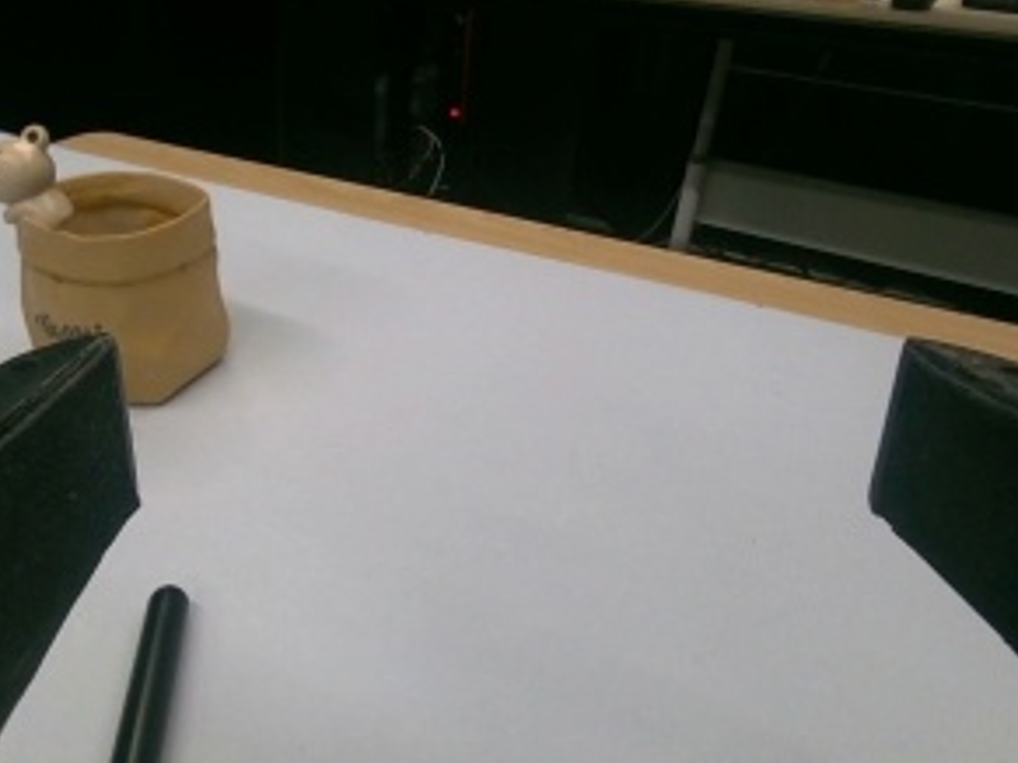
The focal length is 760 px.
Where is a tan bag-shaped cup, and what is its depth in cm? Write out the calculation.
Pixel: (117, 267)
Endpoints: (21, 304), (215, 273)
Span in the image = sqrt((215 - 21)^2 + (304 - 273)^2) = 196 px
Physical span: about 7.8 cm
Distance from the camera = focal length * physical span / span in the image = 760 * 7.8 / 196 = 30.2 cm
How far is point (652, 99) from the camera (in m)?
1.707
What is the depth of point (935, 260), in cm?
150.0
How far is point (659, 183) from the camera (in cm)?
175.2
